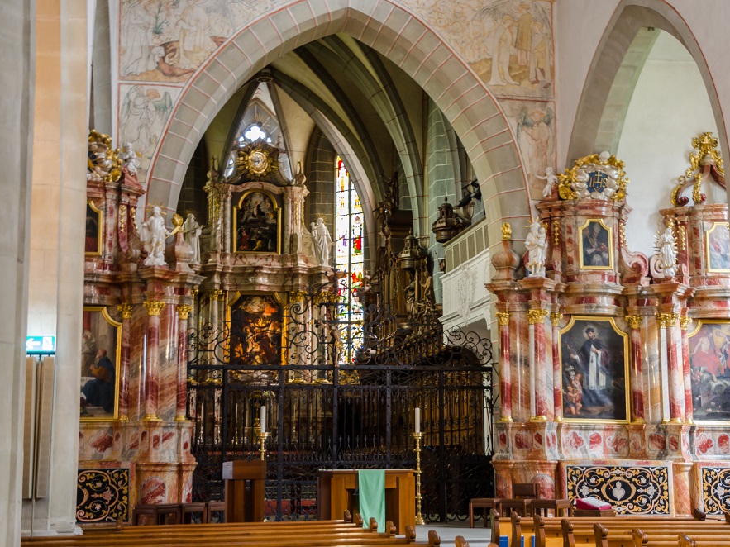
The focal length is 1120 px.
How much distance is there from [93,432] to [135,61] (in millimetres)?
5007

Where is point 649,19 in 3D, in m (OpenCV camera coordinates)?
(3.51, -3.14, 13.79)

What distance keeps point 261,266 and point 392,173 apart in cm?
365

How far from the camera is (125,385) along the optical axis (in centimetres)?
1387

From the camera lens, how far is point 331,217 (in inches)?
1134

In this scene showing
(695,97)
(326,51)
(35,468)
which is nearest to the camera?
(35,468)

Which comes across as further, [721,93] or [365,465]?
[365,465]

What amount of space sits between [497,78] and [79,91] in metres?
6.65

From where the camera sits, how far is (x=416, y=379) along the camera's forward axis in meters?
17.8

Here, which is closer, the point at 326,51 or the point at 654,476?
the point at 654,476

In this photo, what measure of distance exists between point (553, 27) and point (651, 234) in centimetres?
331

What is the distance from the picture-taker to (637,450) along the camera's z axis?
1464 cm

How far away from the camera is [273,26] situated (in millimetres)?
15456

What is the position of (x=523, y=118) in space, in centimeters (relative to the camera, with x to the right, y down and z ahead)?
(225, -219, 1584)

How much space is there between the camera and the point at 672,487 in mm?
14245

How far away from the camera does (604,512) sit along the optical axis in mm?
11382

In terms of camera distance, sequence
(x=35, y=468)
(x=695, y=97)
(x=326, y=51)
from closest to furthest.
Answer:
(x=35, y=468), (x=695, y=97), (x=326, y=51)

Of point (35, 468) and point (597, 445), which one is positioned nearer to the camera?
point (35, 468)

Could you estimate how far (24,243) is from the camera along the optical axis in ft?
20.0

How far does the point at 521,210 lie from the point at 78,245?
6.67 m

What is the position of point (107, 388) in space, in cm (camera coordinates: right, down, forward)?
(-315, 141, 1379)

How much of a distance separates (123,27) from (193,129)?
1657mm

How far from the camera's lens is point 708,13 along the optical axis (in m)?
12.1
